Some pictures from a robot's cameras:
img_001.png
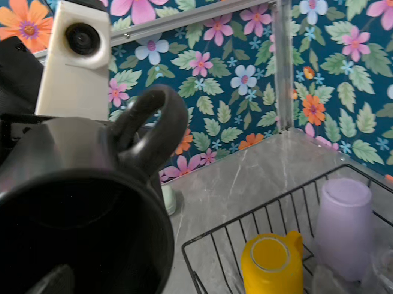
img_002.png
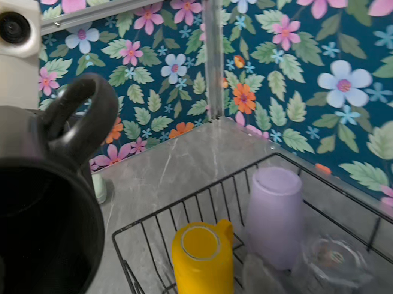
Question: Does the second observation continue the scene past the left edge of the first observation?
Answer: no

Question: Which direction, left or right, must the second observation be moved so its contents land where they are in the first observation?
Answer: right

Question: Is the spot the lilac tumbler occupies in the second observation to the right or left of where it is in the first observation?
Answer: left

